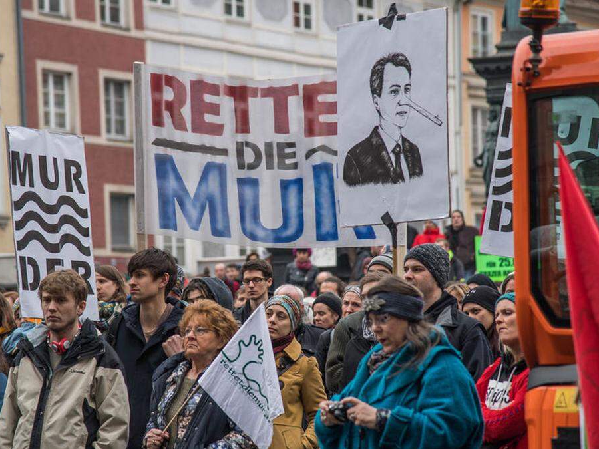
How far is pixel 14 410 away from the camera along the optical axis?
15.3 metres

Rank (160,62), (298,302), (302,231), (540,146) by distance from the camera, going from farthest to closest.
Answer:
(160,62) > (302,231) > (298,302) > (540,146)

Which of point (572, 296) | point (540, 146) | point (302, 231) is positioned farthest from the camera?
point (302, 231)

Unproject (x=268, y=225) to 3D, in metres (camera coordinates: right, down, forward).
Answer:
(-0.23, 0.01, 21.39)

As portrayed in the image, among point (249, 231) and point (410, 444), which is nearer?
point (410, 444)

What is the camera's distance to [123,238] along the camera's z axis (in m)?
75.7

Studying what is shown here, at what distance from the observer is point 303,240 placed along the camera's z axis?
69.8ft

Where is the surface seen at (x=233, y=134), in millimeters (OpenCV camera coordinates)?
(-507, -701, 22108)

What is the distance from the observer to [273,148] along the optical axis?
854 inches

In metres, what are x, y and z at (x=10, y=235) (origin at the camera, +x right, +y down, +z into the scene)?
(-6.87, 0.25, 68.04)

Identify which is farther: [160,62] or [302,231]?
[160,62]

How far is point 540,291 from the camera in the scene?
1255 centimetres

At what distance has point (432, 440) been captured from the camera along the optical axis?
1140 cm

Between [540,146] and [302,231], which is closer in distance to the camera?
[540,146]

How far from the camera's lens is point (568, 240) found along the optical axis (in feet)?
33.8

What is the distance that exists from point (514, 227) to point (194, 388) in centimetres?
249

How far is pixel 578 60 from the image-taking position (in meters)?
12.8

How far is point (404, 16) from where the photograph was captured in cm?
1811

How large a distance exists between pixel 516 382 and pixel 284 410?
6.64 ft

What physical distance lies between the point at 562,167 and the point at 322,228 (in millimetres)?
10562

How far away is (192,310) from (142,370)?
182 cm

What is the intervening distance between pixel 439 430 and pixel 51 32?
6043 centimetres

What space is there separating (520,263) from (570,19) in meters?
10.4
